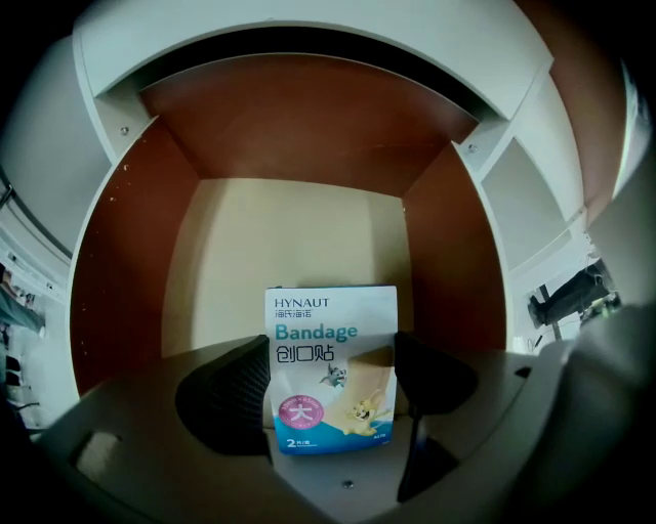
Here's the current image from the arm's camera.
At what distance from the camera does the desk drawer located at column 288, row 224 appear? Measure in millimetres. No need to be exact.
161 millimetres
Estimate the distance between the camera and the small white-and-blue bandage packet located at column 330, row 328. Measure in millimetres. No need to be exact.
99 millimetres
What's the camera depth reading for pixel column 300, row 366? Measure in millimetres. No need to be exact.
94 millimetres
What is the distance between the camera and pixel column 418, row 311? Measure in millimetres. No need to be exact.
154 millimetres
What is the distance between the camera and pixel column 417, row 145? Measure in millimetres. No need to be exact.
119 millimetres
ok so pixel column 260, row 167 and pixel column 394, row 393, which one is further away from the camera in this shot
pixel column 260, row 167
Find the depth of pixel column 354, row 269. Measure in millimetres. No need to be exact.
161 millimetres
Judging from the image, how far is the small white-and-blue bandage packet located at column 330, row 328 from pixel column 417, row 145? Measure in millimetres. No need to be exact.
180 millimetres
